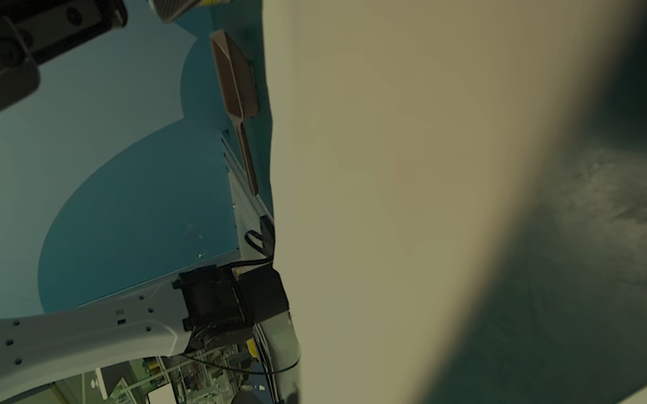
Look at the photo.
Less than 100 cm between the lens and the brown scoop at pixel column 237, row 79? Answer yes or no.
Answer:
Yes
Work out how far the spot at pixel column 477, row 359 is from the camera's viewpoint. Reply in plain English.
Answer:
Maybe 22.2 cm.
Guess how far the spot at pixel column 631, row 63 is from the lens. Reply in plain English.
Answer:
I'd say 11.9 cm.
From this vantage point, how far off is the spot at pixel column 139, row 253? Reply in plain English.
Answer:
Depth: 77.7 cm.
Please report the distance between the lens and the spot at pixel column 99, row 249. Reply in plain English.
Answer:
The spot at pixel column 99, row 249 sits about 72.8 cm away.
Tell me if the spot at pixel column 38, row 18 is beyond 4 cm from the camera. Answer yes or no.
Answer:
Yes
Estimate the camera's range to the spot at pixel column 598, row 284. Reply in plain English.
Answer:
Roughly 14.7 cm from the viewpoint.
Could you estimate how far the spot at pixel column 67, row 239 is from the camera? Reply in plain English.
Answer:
68.7 cm from the camera.
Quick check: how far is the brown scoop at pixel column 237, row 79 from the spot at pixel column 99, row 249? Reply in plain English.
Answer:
Just about 48.9 cm.
